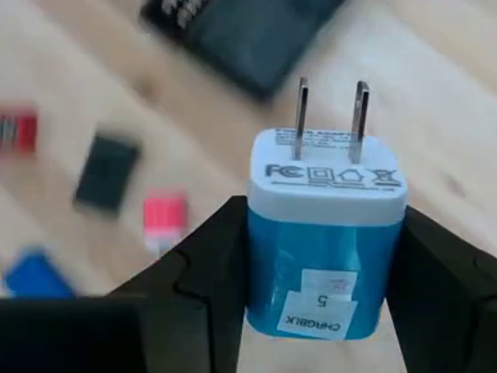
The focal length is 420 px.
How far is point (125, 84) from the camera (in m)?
0.34
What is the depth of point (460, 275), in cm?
6.6
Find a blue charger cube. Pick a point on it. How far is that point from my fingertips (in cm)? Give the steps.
Where the fingertips would meet: at (315, 214), depth ≈ 10.9 cm
Blue charger cube: at (326, 233), depth ≈ 8.1 cm
Forward = object depth - fingertip depth = 8.1 - 10.9 = -2.8 cm
Right of the fingertips ≈ -0.1 cm
Down from the fingertips ≈ -0.1 cm
Distance = √(forward² + right² + down²) = √((-2.8)² + (-0.1)² + (-0.1)²) = 2.8 cm
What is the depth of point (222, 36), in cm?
33.4
